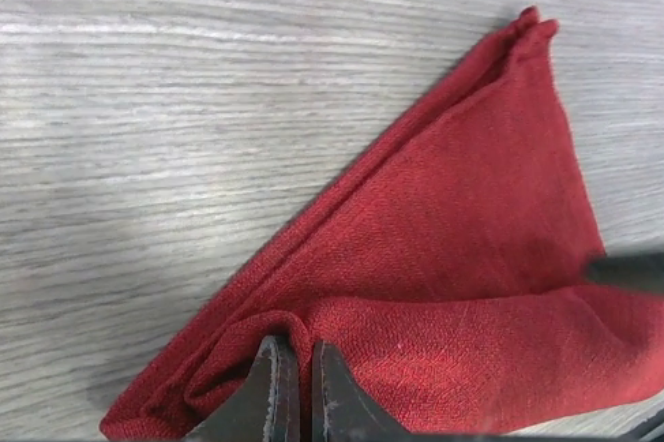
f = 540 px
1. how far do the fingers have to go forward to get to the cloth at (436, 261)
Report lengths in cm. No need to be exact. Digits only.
5
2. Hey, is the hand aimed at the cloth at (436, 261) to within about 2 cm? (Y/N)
N.
